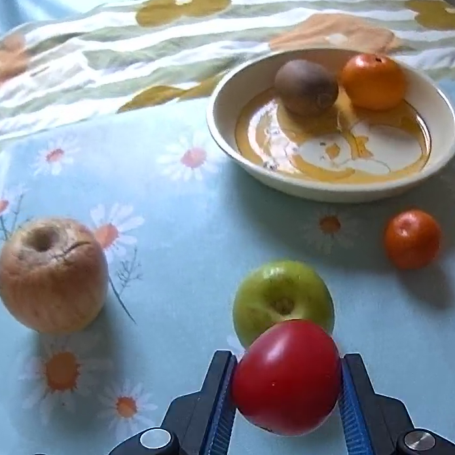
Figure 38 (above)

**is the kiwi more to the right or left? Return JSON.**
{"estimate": "right"}

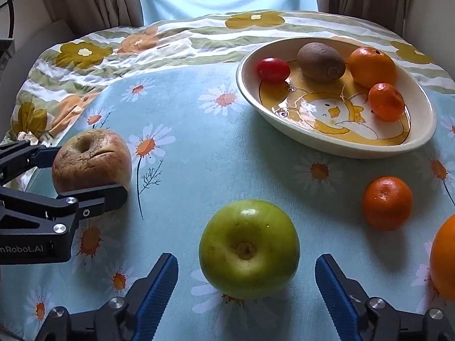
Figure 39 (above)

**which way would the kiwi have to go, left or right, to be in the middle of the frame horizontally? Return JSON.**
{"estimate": "left"}

